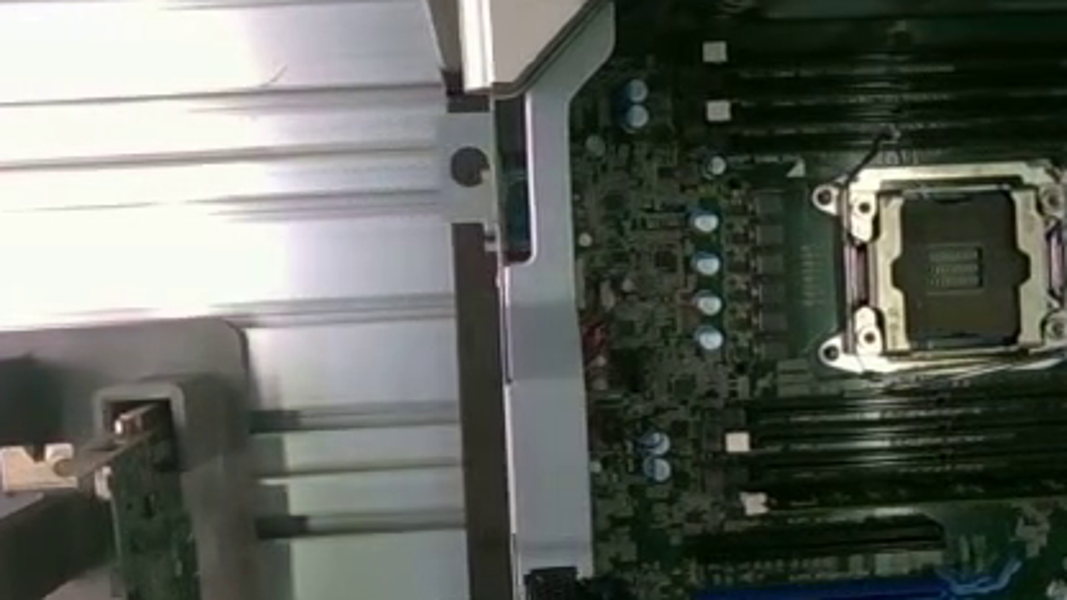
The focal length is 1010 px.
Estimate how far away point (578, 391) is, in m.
0.211
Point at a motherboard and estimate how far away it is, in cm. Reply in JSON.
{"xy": [955, 298], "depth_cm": 36.2}
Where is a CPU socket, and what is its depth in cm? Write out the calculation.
Pixel: (955, 247)
Edge pixels: (949, 164), (956, 372)
Span in the image = √((956 - 949)² + (372 - 164)²) = 208 px
Actual span ≈ 7.5 cm
Distance = focal length × actual span / span in the image = 1010 × 7.5 / 208 = 36.4 cm
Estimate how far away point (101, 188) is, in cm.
37.5
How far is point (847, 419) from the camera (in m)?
0.363
